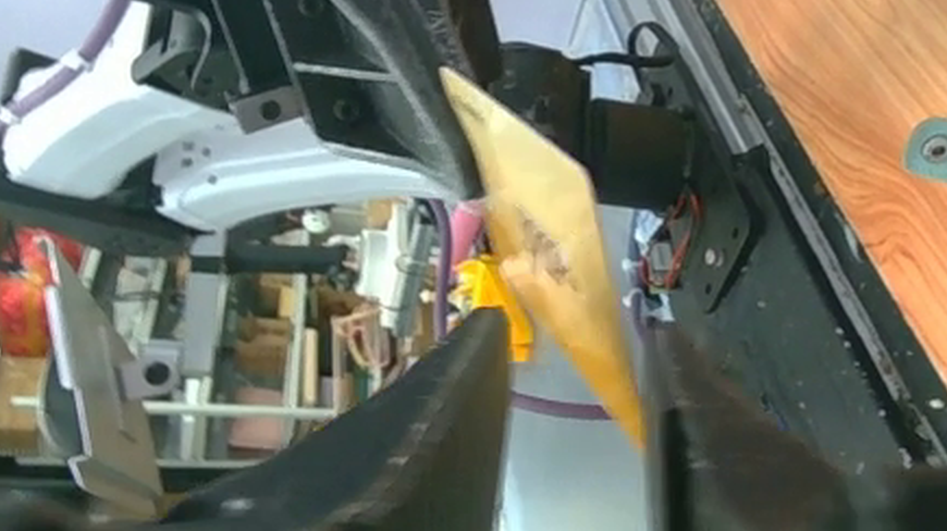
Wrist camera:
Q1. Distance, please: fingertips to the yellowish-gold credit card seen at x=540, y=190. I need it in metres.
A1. 0.040 m.

